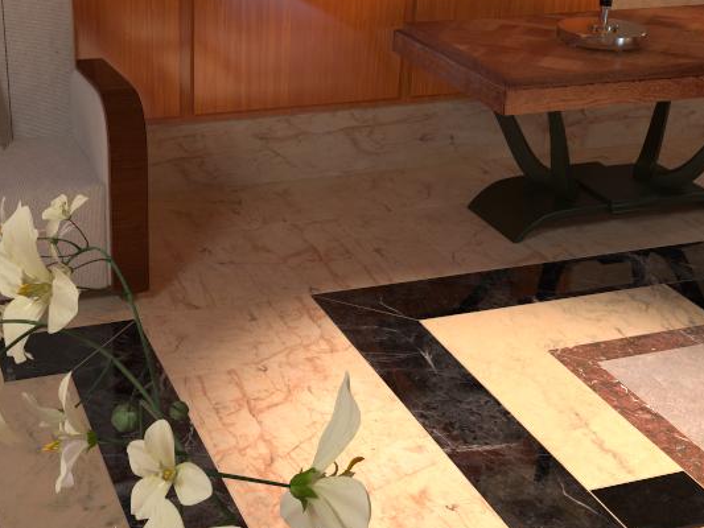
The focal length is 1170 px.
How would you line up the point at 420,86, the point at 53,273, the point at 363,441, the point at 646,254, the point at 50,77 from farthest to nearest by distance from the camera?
the point at 420,86
the point at 646,254
the point at 50,77
the point at 363,441
the point at 53,273

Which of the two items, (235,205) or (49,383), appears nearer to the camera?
(49,383)

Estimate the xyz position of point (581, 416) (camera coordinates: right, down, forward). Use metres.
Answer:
(0.54, 0.36, 2.84)

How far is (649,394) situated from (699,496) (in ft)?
1.36

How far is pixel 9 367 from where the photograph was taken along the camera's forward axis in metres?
2.87

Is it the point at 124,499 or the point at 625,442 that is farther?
the point at 625,442

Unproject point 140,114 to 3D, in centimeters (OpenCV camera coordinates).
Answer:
(-55, -39, 301)

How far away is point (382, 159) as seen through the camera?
427 centimetres

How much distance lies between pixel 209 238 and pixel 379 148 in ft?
2.87

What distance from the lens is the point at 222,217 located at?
381cm

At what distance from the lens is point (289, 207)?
3.91 metres

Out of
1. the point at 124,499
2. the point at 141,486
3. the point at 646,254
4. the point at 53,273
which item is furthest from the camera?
the point at 646,254

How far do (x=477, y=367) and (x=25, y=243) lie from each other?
215 cm

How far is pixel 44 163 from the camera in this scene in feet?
10.1

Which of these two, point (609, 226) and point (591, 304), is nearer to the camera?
point (591, 304)

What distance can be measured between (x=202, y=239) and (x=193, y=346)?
0.68 m

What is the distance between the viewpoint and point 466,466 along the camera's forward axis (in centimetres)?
262

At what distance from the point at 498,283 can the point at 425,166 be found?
97 centimetres

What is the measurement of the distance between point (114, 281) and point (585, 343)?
1.27 meters

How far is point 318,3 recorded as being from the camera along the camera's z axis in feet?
12.7

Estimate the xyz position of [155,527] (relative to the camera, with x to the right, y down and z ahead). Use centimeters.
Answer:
(-13, 17, 75)

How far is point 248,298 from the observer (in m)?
3.29

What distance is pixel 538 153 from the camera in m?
4.54
